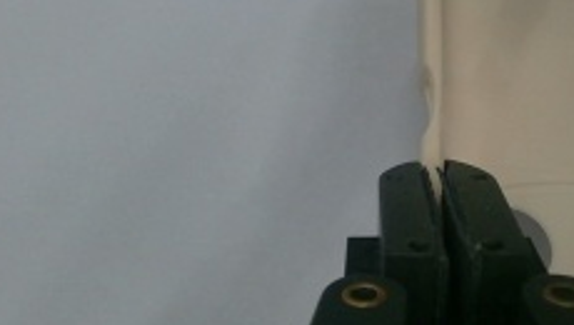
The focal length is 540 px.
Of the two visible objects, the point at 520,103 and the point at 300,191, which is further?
the point at 300,191

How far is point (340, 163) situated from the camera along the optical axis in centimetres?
19.9

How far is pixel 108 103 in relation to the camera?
233 mm

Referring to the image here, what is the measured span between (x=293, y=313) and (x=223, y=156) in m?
0.07

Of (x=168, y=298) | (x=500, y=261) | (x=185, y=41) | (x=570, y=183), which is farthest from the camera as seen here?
(x=185, y=41)

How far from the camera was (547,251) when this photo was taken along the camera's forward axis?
9.3cm

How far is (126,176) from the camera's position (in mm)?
217

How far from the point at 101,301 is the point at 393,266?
0.15 m

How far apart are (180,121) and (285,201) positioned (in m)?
0.06

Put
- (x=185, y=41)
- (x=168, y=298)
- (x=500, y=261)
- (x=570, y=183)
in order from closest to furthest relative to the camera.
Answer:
(x=500, y=261)
(x=570, y=183)
(x=168, y=298)
(x=185, y=41)

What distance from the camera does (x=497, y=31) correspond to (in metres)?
0.14

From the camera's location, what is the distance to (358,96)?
209 millimetres

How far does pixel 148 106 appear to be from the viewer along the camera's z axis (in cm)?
22.8

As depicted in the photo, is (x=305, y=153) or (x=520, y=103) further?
(x=305, y=153)

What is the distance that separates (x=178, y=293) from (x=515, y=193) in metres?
0.13

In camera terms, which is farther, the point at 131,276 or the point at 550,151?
the point at 131,276

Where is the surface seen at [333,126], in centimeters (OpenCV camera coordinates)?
(1.8, -1.4, 20.6)

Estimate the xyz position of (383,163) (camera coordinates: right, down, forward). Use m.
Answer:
(0.035, 0.000, 0.195)

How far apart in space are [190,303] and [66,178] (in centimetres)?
7.3

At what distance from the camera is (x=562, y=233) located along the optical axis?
0.312 feet

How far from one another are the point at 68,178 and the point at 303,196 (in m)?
0.09

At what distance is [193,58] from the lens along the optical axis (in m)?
0.23

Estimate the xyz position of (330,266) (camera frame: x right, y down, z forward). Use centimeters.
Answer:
(1.5, 3.5, 18.4)
